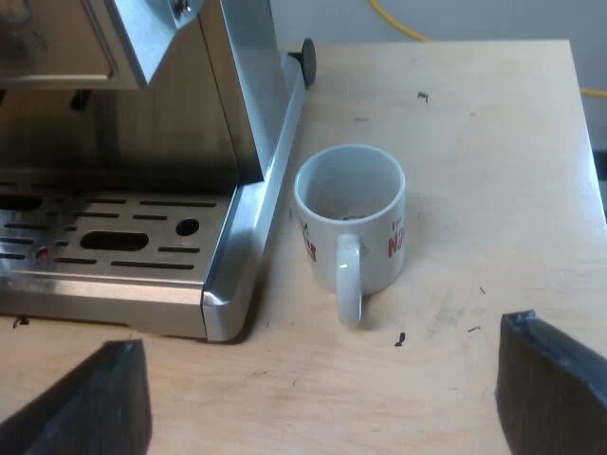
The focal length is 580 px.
longest extent of the mug seen at 352,223 - 14.0 centimetres
depth reading for the mug seen at 352,223 - 40.1 centimetres
the slotted drip tray seen at 114,242 depth (from camera) - 47.0 centimetres
the mug seen at 352,223 width - 7.8 centimetres
